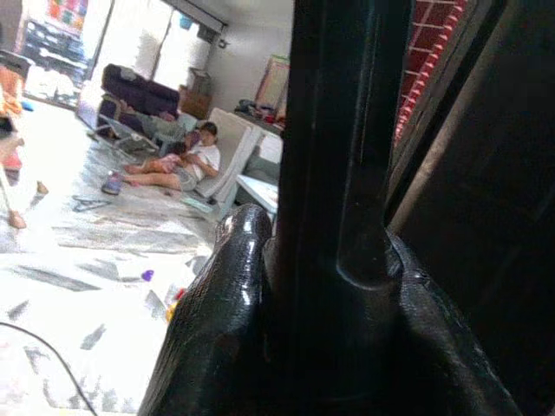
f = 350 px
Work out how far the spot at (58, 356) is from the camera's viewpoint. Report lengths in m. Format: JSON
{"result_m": 1.200}
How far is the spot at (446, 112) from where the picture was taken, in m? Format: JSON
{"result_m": 0.906}
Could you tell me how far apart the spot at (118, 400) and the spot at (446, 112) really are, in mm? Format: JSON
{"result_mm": 1317}
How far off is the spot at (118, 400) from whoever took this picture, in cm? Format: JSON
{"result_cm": 113.8}
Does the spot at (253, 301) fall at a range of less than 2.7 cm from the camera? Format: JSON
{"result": false}
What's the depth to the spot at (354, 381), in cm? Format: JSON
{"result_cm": 5.9}
